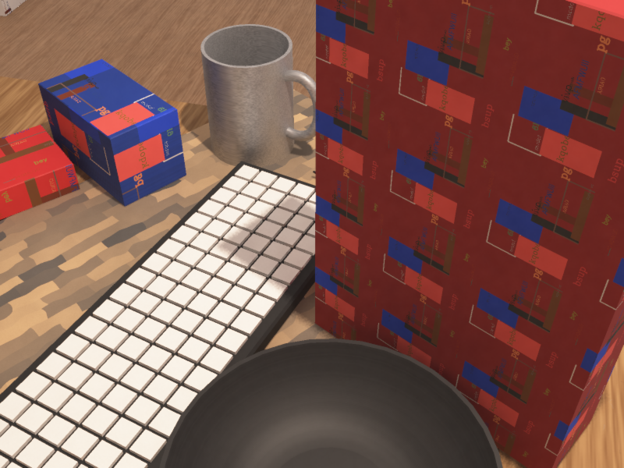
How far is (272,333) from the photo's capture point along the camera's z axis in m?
0.540

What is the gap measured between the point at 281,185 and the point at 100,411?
0.260 meters

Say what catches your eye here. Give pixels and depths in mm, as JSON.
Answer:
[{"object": "mug", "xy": [253, 94], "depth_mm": 649}]

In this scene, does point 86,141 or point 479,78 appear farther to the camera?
point 86,141

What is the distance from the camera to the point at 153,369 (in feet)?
1.657

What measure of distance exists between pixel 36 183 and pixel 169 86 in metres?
2.000

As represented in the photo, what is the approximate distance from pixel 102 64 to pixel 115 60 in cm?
212.7

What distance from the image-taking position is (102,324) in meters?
0.533

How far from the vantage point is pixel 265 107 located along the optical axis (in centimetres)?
66.1

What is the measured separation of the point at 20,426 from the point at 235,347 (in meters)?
0.146

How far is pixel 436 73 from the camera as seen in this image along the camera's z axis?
357 mm

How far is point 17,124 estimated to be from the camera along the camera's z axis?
2.492ft

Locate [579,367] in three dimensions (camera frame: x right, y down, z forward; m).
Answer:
(0.141, 0.070, 0.391)

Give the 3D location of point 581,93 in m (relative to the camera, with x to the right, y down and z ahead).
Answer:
(0.112, -0.059, 0.310)

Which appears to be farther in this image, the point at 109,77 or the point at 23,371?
the point at 109,77

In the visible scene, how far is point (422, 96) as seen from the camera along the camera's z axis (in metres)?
0.370

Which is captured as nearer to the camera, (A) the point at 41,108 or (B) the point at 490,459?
(B) the point at 490,459

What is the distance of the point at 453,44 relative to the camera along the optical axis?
34.1 cm
